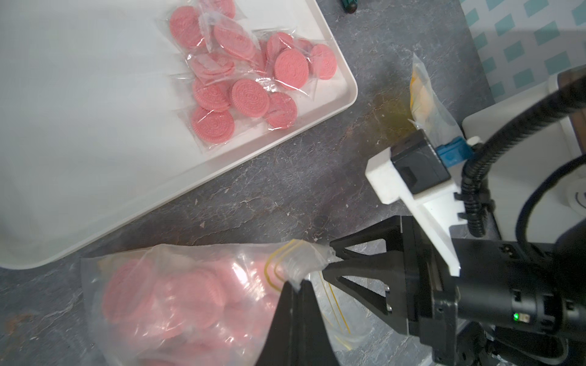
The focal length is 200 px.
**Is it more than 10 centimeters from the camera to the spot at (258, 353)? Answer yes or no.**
yes

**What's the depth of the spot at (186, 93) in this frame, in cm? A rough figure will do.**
roughly 23 centimeters

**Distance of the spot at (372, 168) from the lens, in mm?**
roughly 146 millimeters

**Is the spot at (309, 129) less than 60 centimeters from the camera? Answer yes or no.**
yes

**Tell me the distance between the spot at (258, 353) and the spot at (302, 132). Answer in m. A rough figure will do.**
roughly 0.23 meters

